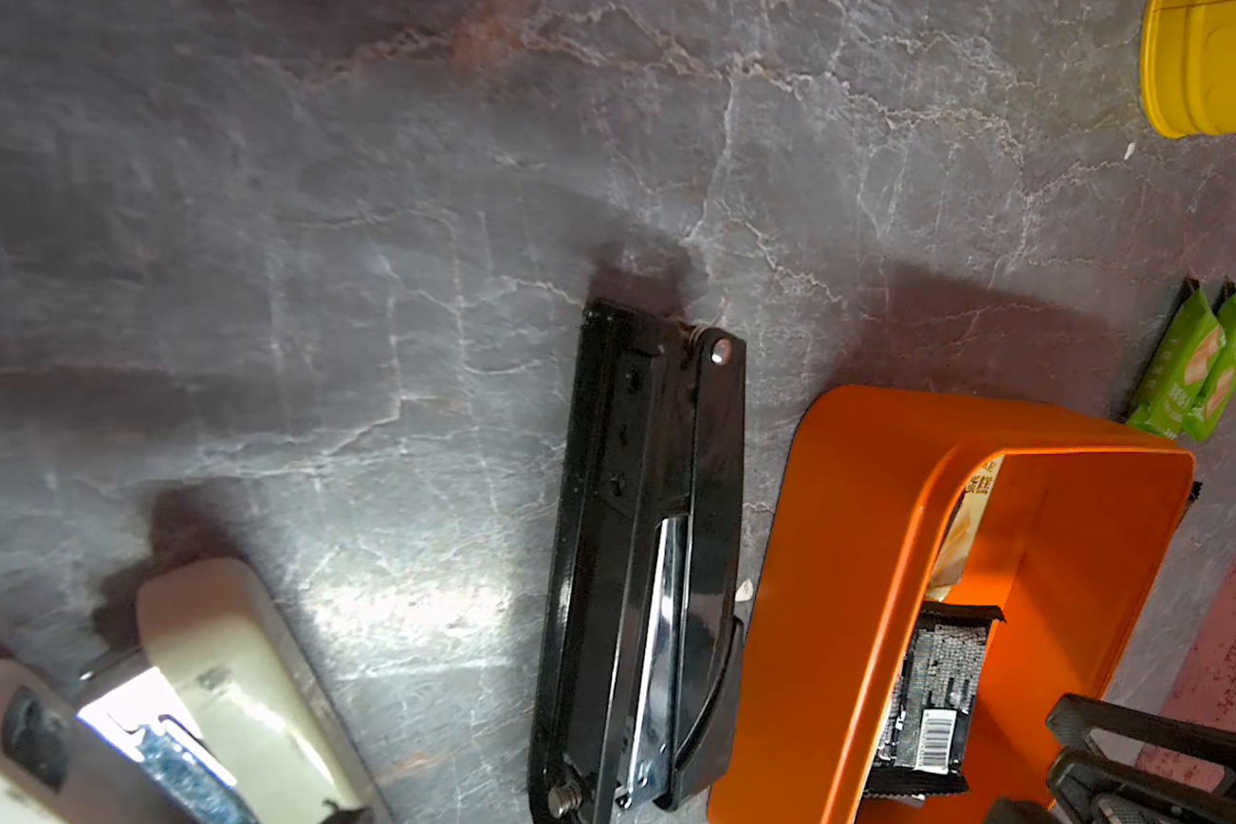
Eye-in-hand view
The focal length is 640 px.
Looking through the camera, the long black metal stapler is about 0.151 m away.
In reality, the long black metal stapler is 0.053 m wide.
